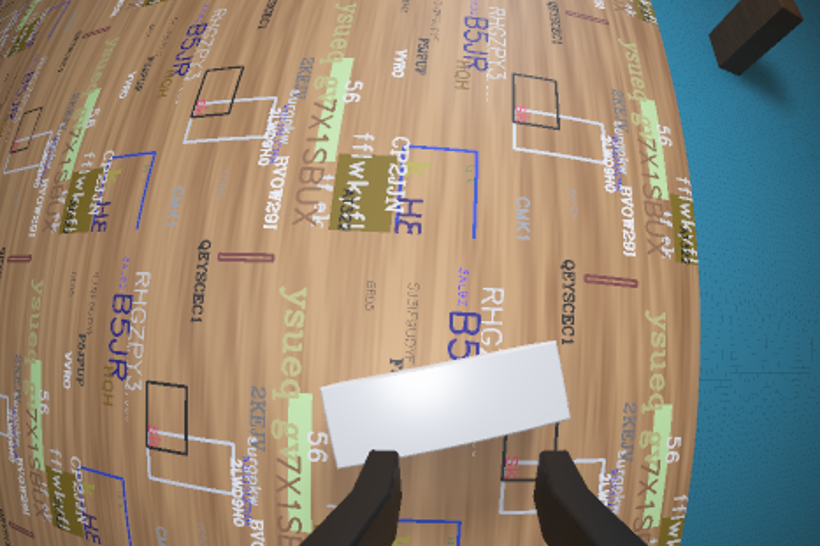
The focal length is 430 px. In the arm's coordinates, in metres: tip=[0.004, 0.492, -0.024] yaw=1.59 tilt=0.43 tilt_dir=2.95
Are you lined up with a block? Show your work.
Block: at (446, 404)
Where the gripper would land: (452, 445)
Gap right in the picture ≈ -0.003 m
Gap up in the picture ≈ 0.018 m
Picture right, in the arm's axes = (cos(yaw), sin(yaw)) = (cos(1.59), sin(1.59)) = (-0.019, 1.000)
Picture up, in the arm's axes = (-sin(yaw), cos(yaw)) = (-1.000, -0.019)
Move = gap right × picture right + gap up × picture up = -0.003 × (-0.019, 1.000) + 0.018 × (-1.000, -0.019) = (-0.018, -0.003) m
New position = tip + move = (0.004, 0.492) + (-0.018, -0.003) = (-0.014, 0.489) m
Length of the move = √((-0.018)² + (-0.003)²) = 0.018 m
Lined up (within 0.02 m)? 0.018 < 0.02, so yes
